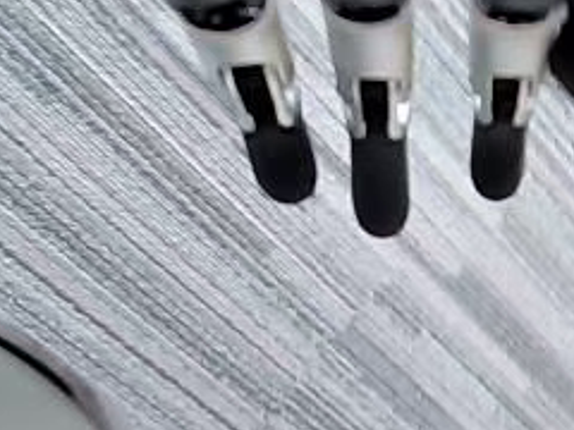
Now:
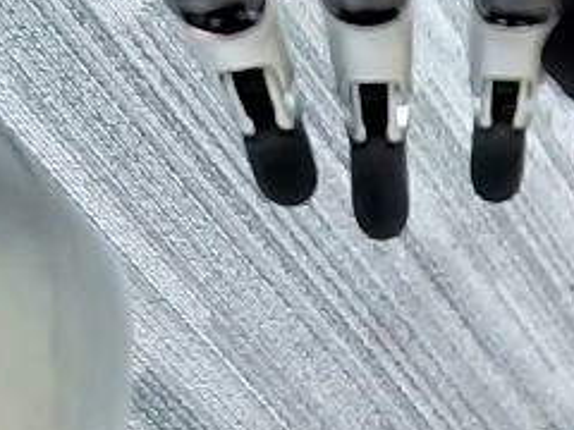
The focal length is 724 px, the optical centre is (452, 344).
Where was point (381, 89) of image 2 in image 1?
on the gripper
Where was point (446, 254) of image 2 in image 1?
out of view
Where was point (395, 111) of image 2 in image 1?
on the gripper
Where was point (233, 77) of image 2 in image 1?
on the gripper
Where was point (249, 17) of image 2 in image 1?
on the gripper
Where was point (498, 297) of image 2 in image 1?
out of view
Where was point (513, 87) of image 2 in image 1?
on the gripper
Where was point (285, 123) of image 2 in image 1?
on the gripper
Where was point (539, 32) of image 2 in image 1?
on the gripper
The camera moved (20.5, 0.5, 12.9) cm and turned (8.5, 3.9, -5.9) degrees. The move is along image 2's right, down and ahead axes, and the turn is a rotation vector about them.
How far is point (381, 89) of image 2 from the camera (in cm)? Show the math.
Match in image 1: it moves with the camera, so can't triangulate
Depth by eye ≈ 16.0 cm
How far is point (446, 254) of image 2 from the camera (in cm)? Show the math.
Match in image 1: out of view, so can't triangulate
Depth by eye ≈ 73.6 cm
